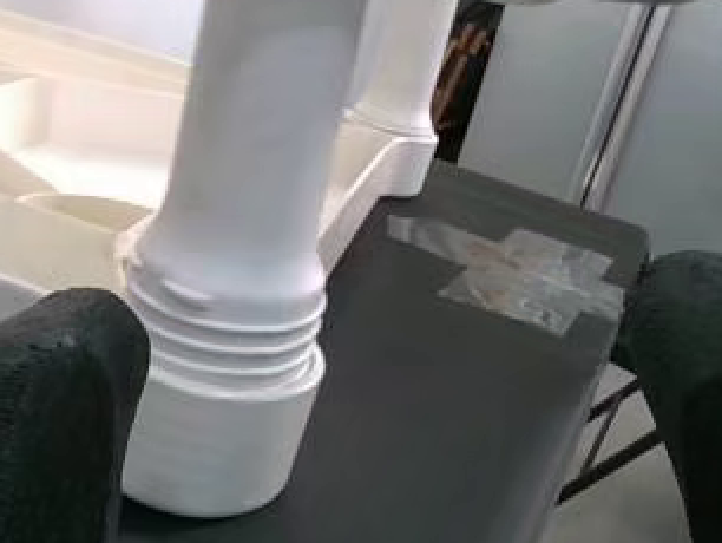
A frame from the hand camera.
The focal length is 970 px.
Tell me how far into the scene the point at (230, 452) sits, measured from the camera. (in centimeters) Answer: around 26.6 centimeters
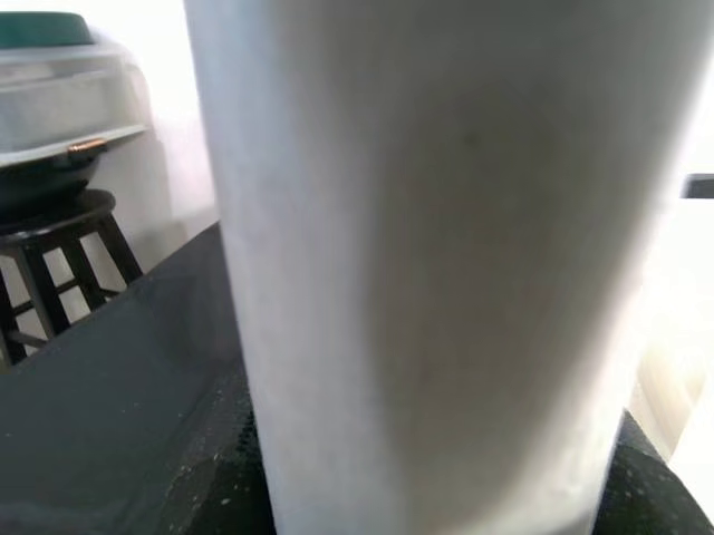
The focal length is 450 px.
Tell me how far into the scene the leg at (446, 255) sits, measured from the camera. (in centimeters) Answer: around 4.9 centimeters
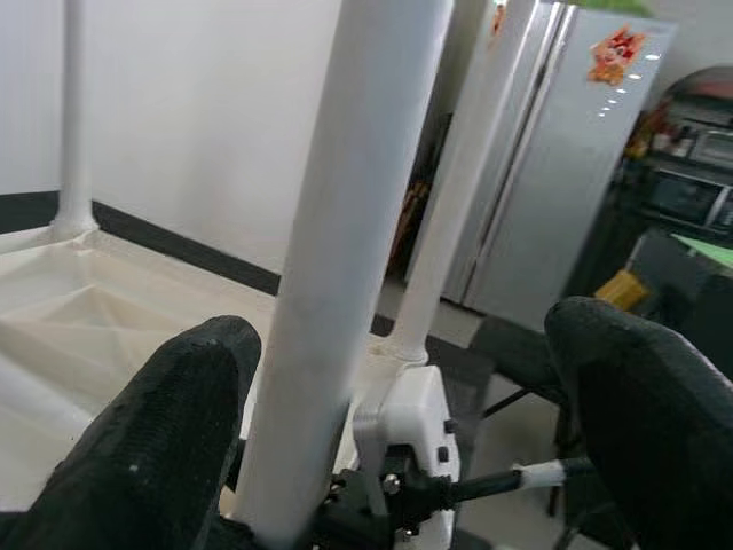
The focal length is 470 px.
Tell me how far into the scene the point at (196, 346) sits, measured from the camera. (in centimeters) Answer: around 7.9 centimeters
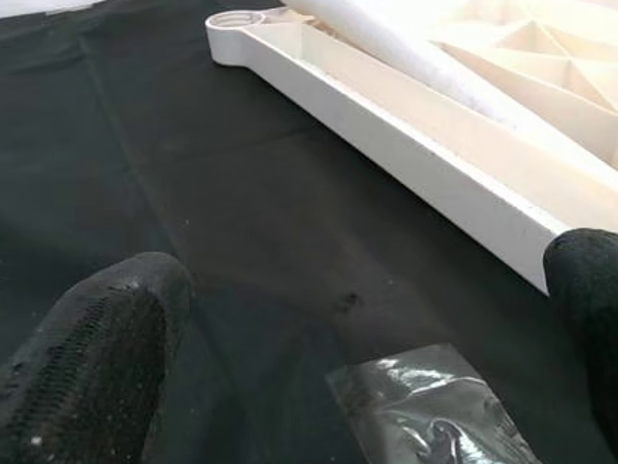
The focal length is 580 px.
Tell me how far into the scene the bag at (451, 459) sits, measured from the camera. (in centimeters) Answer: around 20.3 centimeters
